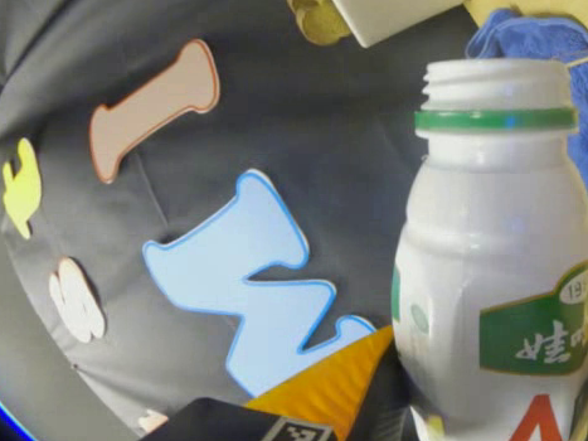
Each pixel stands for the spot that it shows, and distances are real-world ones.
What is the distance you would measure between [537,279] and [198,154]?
638mm

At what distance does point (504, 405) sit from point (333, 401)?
0.148 feet

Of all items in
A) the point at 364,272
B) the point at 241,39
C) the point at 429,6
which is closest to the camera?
the point at 429,6

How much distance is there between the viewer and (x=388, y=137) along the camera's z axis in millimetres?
515

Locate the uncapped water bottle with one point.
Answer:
[500,282]

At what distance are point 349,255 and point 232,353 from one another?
0.316m

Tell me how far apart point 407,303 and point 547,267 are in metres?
0.038

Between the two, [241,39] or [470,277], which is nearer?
[470,277]

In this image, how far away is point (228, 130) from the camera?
632 mm

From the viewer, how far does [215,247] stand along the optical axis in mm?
659

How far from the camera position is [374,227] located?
53.5cm

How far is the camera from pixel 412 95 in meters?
0.494

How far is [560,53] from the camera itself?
24.9 centimetres

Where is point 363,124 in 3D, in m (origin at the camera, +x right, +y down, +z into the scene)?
(0.091, -0.147, 0.528)

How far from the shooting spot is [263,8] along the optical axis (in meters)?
0.605

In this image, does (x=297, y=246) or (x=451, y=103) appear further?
(x=297, y=246)

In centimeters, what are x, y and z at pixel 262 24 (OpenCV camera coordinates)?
(-8.2, -34.8, 60.4)

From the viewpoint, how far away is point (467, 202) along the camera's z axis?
0.081 m
